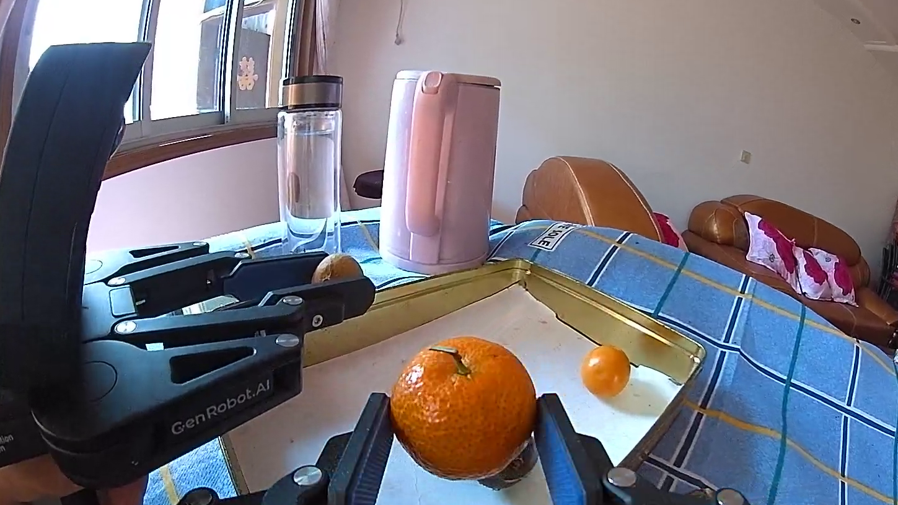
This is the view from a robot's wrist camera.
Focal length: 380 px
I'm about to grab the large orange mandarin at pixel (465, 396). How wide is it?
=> Maybe 4.1 cm.
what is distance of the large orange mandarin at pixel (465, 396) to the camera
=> The depth is 10.0 cm.
